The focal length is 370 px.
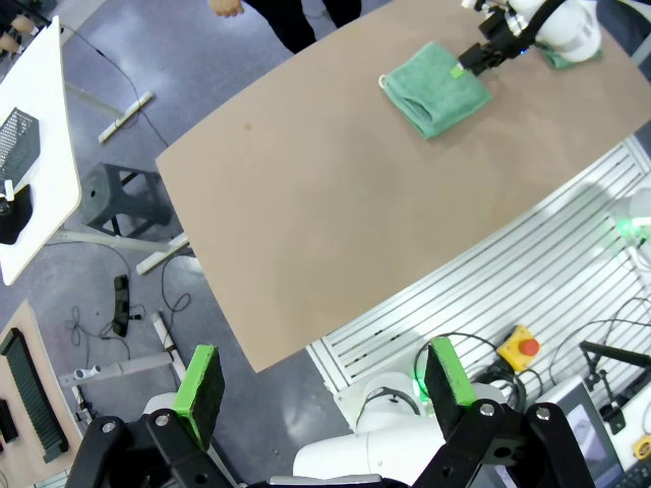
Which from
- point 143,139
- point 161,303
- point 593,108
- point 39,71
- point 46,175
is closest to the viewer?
point 593,108

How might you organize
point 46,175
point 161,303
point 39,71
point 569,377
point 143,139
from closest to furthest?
point 569,377 < point 46,175 < point 39,71 < point 161,303 < point 143,139

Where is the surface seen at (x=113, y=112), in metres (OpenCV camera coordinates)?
(-1.312, -0.857, 1.922)

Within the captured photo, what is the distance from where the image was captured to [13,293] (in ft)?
7.35

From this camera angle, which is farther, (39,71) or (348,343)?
(39,71)

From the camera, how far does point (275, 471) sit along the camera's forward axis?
5.389 feet

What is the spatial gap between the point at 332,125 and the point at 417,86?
0.21m

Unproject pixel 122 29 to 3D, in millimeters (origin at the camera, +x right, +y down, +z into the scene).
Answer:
(-1577, -1719, 2207)

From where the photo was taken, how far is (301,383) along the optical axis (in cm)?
167.3

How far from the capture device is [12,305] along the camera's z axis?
2234mm

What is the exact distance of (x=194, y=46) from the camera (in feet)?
6.53

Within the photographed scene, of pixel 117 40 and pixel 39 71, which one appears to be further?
pixel 117 40

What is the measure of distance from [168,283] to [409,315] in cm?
147.1

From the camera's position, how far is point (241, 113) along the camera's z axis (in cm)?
83.2

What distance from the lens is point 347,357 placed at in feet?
2.80

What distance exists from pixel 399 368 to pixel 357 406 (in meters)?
0.13

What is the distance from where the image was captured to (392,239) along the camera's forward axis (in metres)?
0.72

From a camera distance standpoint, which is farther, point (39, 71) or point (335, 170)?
point (39, 71)

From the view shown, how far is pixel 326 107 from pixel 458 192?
1.125 ft

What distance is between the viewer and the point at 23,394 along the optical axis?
0.95m

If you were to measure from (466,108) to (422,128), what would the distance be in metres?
0.11

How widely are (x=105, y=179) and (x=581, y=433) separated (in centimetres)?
203.3

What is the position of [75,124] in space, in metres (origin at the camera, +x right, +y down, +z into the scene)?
(-1.863, -0.942, 2.209)
